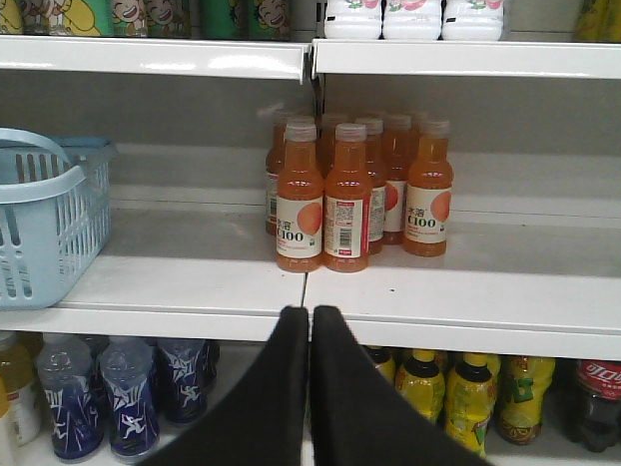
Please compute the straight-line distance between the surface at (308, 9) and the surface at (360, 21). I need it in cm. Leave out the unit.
28.9
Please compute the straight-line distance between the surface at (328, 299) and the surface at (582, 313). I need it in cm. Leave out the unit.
29.5
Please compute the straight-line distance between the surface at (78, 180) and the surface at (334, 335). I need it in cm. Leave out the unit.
58.5
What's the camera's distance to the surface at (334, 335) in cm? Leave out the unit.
10.0
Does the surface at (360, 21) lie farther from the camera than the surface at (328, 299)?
No
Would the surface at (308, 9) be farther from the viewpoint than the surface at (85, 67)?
Yes
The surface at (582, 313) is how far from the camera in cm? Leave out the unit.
58.1
